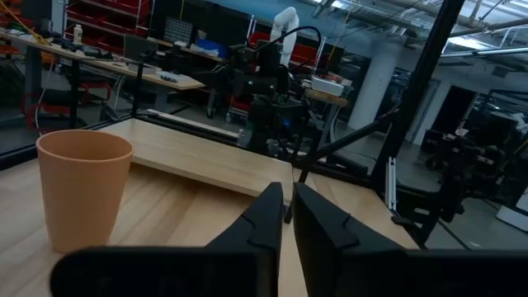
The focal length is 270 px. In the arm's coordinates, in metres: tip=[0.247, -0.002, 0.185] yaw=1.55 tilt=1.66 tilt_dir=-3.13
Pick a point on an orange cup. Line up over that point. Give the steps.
Orange cup: pixel (84, 188)
Going straight down, the gripper lands: below the image
Gap right in the image ≈ -0.166 m
Gap up in the image ≈ 0.141 m
Image right, in the arm's axes = (cos(yaw), sin(yaw)) = (cos(1.55), sin(1.55)) = (0.021, 1.000)
Image up, in the arm's axes = (-sin(yaw), cos(yaw)) = (-1.000, 0.021)
Move = gap right × image right + gap up × image up = -0.166 × (0.021, 1.000) + 0.141 × (-1.000, 0.021) = (-0.144, -0.163) m
Target = tip + move = (0.247, -0.002) + (-0.144, -0.163) = (0.103, -0.165) m
Length of the move = √((-0.144)² + (-0.163)²) = 0.217 m
Already lined up (within 0.02 m)? 0.217 ≥ 0.02, so no
